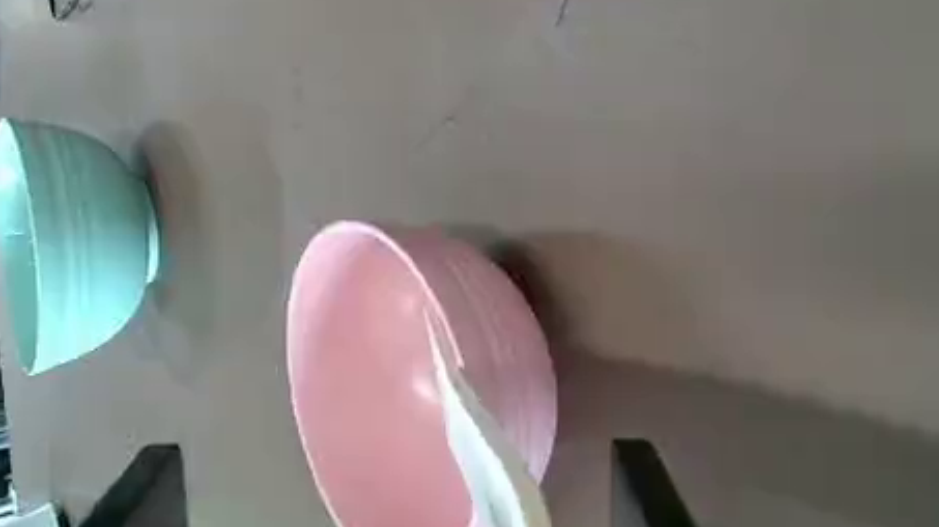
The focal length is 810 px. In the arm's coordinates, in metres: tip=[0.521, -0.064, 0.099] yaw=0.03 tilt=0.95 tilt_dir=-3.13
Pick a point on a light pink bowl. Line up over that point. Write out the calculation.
Light pink bowl: at (388, 478)
Where the gripper would land: (498, 422)
Gap right in the picture ≈ -0.116 m
Gap up in the picture ≈ -0.073 m
Picture right, in the arm's axes = (cos(yaw), sin(yaw)) = (cos(0.03), sin(0.03)) = (1.000, 0.030)
Picture up, in the arm's axes = (-sin(yaw), cos(yaw)) = (-0.030, 1.000)
Move = gap right × picture right + gap up × picture up = -0.116 × (1.000, 0.030) + (-0.073) × (-0.030, 1.000) = (-0.114, -0.076) m
Target = tip + move = (0.521, -0.064) + (-0.114, -0.076) = (0.407, -0.140) m
Length of the move = √((-0.114)² + (-0.076)²) = 0.137 m
Already lined up (within 0.02 m)? 0.137 ≥ 0.02, so no
